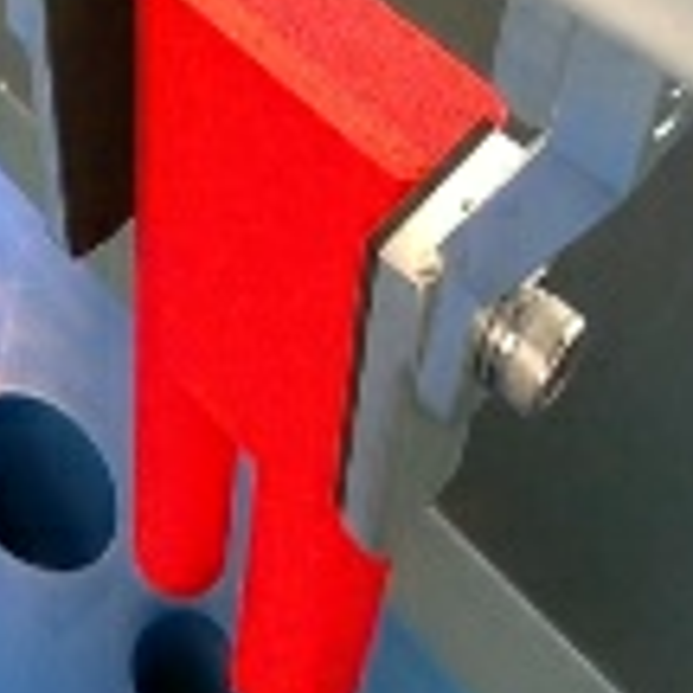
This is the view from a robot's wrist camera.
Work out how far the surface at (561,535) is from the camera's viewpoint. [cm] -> 28.8cm
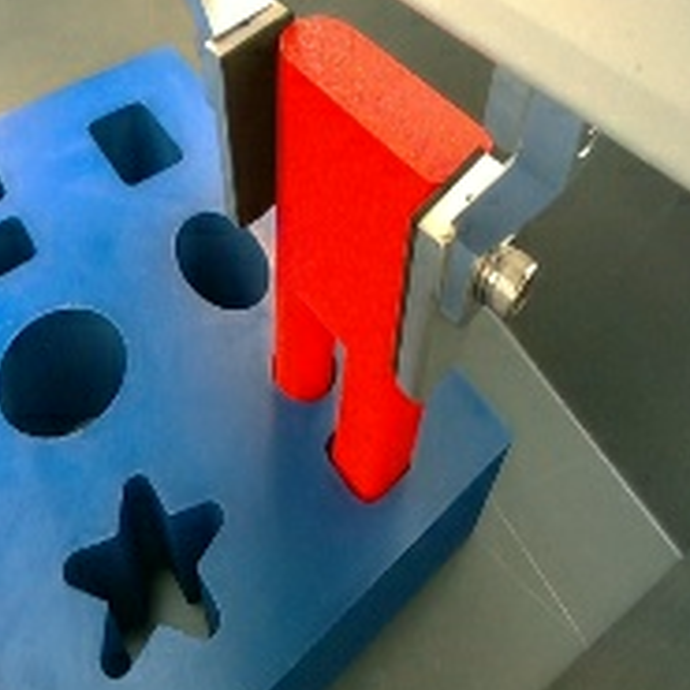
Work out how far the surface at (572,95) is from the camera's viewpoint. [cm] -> 7.7cm
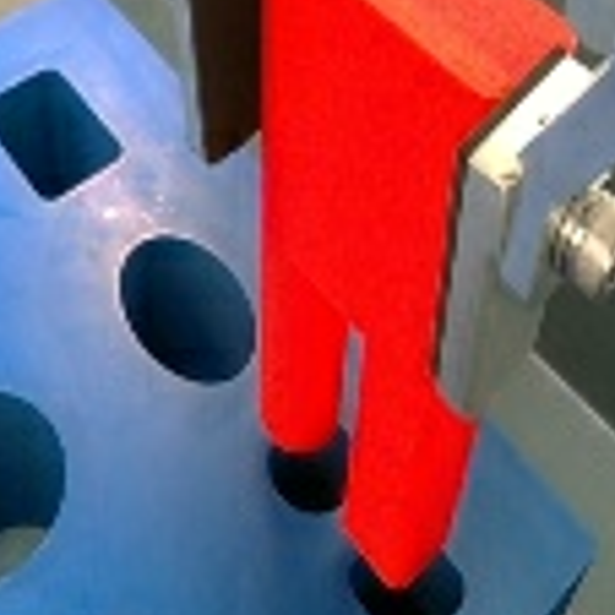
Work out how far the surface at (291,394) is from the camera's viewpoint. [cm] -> 18.7cm
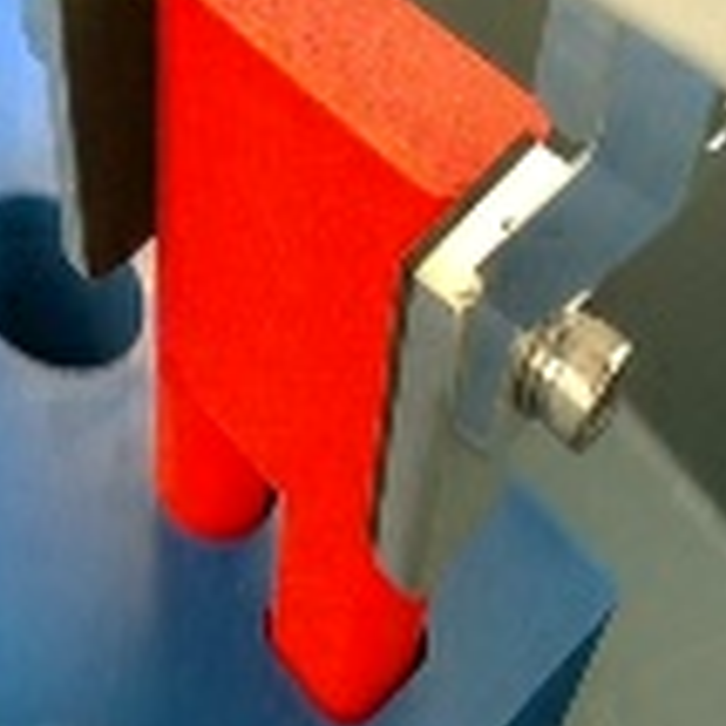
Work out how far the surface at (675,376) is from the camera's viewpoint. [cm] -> 27.4cm
